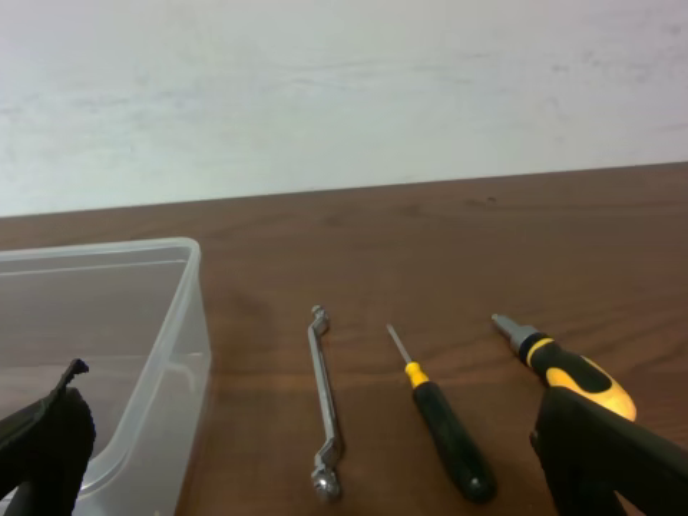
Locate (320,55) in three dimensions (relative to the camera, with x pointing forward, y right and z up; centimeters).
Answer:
(53.2, -2.8, 23.3)

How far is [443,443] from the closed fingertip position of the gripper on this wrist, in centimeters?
20.0

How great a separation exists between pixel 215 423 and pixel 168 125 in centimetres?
40.0

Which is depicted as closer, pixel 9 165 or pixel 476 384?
pixel 476 384

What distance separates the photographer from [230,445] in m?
0.287

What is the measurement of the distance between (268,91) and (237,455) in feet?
1.374

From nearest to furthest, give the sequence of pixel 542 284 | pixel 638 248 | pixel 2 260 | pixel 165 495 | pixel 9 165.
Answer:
pixel 165 495 → pixel 2 260 → pixel 542 284 → pixel 638 248 → pixel 9 165

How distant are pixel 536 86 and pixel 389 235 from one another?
26.2 cm

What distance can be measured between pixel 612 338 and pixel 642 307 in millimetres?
52

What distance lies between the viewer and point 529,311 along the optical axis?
38.5 cm

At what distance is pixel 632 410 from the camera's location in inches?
10.71

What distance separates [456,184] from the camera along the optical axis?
0.613m

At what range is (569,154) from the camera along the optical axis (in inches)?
24.22

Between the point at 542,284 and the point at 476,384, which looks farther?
the point at 542,284

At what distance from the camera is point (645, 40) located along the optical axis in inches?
21.67

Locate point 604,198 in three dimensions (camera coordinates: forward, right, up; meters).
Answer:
(0.550, 0.295, 0.068)

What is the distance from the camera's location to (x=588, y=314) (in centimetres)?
37.8

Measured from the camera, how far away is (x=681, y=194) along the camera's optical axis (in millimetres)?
549

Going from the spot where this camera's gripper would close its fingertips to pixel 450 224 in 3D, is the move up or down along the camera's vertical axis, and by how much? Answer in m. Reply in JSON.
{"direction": "up", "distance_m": 0.072}

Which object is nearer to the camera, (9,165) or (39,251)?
(39,251)

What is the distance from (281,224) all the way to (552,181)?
34.4 cm

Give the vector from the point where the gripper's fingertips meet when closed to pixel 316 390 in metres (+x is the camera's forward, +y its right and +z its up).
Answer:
(0.229, -0.013, -0.058)

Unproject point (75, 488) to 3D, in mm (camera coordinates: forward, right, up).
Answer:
(86, -52, -45)

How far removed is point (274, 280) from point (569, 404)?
0.373 meters

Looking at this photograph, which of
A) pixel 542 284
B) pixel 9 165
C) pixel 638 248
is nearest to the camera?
pixel 542 284

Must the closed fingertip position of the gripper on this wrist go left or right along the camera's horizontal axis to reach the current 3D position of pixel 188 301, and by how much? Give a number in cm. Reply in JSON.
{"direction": "left", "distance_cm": 8.3}

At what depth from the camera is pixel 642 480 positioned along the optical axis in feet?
0.228
